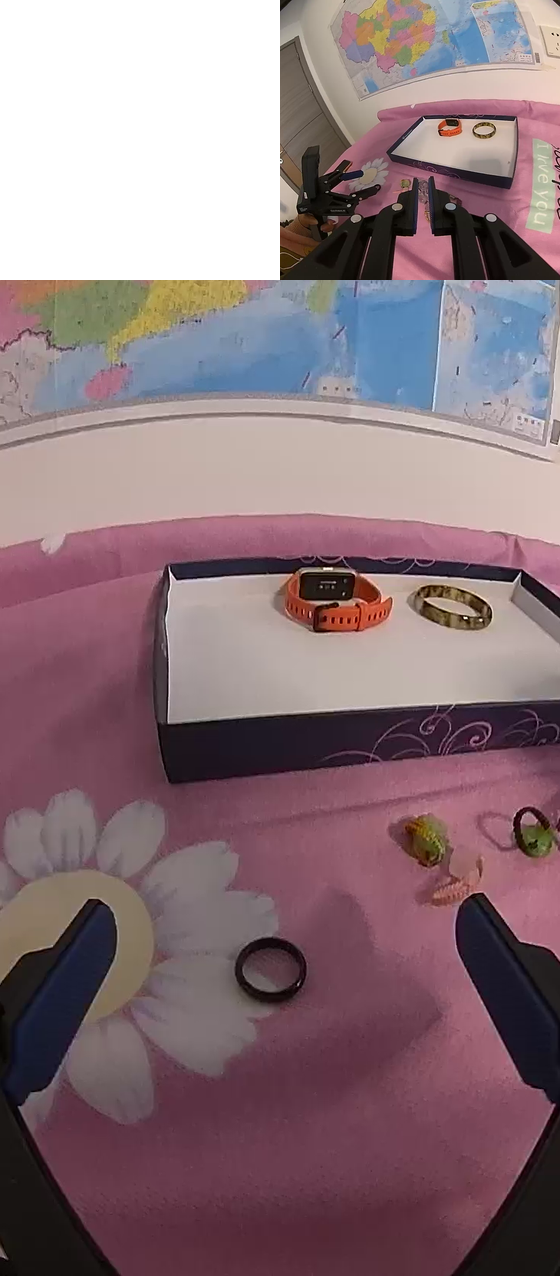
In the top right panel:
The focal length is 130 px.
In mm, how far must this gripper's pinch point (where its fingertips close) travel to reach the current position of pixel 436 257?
116

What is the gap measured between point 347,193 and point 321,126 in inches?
49.98

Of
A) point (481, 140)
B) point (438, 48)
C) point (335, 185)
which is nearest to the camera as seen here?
point (335, 185)

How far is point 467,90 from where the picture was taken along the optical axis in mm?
384

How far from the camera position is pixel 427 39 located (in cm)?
33.3

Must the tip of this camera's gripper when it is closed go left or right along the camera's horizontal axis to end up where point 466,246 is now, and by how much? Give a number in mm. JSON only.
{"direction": "right", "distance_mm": 17}

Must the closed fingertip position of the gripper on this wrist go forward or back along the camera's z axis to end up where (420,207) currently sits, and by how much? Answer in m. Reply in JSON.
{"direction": "forward", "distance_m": 0.083}

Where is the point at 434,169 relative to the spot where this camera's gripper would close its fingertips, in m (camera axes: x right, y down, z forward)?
(0.025, 0.011, 0.125)

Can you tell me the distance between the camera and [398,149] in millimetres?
363

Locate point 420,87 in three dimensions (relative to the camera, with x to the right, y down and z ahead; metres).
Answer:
(0.002, -0.202, 0.482)

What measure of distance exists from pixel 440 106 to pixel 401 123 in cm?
16.6

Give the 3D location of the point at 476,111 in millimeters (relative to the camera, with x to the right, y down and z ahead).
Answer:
(176, -92, 382)

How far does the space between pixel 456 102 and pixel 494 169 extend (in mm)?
275

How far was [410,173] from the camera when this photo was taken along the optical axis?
290mm

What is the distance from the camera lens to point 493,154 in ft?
0.778

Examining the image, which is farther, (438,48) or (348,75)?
(348,75)

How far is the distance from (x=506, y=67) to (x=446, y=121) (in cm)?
24.3

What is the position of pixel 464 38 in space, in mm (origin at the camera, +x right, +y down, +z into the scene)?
(122, -288, 276)

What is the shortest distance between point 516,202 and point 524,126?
20.2cm

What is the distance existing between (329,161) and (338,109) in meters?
0.594

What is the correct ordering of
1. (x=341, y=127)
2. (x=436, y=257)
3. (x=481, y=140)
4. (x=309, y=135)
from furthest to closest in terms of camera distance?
1. (x=341, y=127)
2. (x=309, y=135)
3. (x=481, y=140)
4. (x=436, y=257)

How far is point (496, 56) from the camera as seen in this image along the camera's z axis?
26.0cm

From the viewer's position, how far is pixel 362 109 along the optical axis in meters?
0.853

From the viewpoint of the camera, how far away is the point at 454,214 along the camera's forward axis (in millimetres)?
66

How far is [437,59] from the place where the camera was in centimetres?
36.7

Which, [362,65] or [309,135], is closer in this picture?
[362,65]
